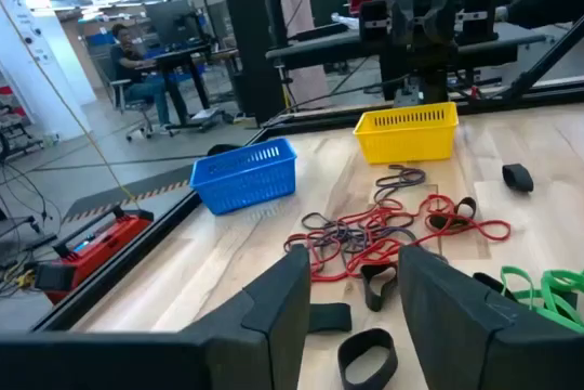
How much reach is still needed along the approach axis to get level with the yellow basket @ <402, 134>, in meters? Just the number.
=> 0.414
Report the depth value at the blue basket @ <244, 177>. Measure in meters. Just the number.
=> 0.481
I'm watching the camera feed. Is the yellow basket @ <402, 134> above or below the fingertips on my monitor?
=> above
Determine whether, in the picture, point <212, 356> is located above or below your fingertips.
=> below
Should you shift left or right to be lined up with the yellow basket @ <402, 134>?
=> right
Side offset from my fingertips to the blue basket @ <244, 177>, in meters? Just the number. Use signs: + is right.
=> -0.119
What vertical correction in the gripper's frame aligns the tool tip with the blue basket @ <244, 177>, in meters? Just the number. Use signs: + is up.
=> -0.082
